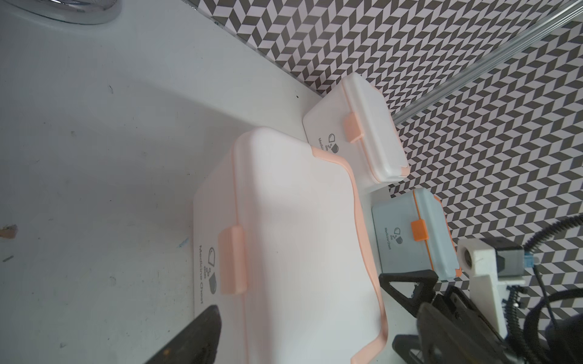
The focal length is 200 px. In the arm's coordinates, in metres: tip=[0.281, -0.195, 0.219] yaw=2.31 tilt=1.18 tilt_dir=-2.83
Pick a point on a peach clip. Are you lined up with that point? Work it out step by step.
Peach clip: at (232, 260)
Where the gripper would land if lowered vertically: (173, 316)
Gap right in the image ≈ -0.009 m, ignoring height (the point only appears right of the landing spot because of the viewpoint)
Gap up in the image ≈ 0.031 m
Image right, in the arm's axes = (cos(yaw), sin(yaw)) = (cos(2.31), sin(2.31)) = (-0.674, 0.739)
Image up, in the arm's axes = (-sin(yaw), cos(yaw)) = (-0.739, -0.674)
Move = gap right × image right + gap up × image up = -0.009 × (-0.674, 0.739) + 0.031 × (-0.739, -0.674) = (-0.017, -0.028) m
New position = tip + move = (0.281, -0.195) + (-0.017, -0.028) = (0.264, -0.223) m
Distance to move = √((-0.017)² + (-0.028)²) = 0.033 m
Lined up (within 0.02 m)? 0.033 ≥ 0.02, so no
